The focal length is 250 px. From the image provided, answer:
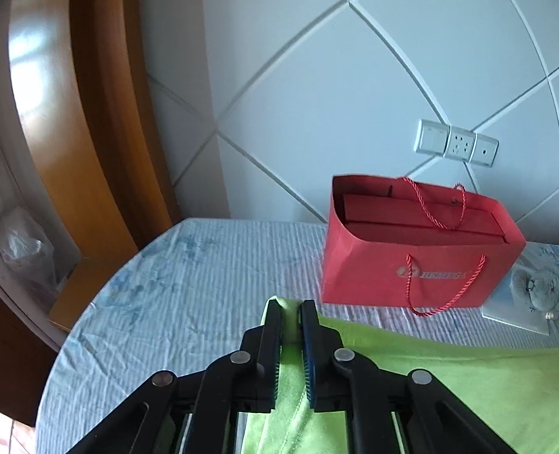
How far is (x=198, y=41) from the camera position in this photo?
1.381 ft

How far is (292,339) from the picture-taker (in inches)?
3.94

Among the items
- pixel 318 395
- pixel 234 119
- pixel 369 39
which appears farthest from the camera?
pixel 234 119

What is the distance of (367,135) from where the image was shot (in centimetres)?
53.1

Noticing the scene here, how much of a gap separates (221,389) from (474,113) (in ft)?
2.281

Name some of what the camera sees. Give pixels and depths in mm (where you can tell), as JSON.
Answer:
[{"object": "grey plush toy", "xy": [546, 289]}, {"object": "pale blue striped sheet", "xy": [177, 293], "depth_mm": 366}, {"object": "red paper bag", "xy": [415, 248], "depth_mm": 228}, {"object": "padded headboard", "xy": [333, 88], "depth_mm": 473}, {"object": "lime-green garment", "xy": [476, 387]}]

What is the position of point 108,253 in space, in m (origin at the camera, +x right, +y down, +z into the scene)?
(-0.544, 0.073, 0.668)

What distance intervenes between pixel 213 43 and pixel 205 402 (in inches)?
23.29

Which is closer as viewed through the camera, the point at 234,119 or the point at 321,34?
the point at 321,34

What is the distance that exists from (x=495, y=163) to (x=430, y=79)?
31.5 cm

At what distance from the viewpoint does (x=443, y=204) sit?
0.313 metres

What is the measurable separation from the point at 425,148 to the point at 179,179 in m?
0.648

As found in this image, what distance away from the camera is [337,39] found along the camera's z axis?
401 millimetres

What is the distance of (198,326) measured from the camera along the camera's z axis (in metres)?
0.322

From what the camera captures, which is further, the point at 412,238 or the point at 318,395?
the point at 412,238

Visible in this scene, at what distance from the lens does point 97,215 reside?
570 millimetres

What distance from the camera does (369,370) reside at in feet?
0.216

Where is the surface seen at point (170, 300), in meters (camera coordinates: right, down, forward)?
(-0.170, 0.111, 0.354)
